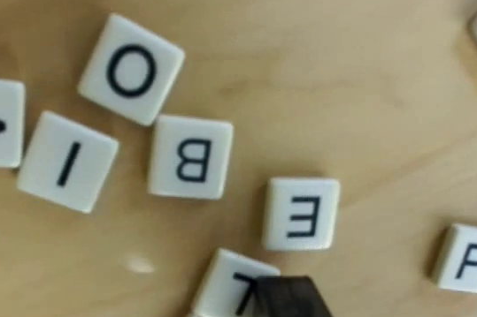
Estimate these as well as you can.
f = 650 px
For the small white tile at (134,67) to be centred across the width of the image, it must move to the right.
the on-screen vertical direction for getting the small white tile at (134,67) to the black letter at (188,142) is down
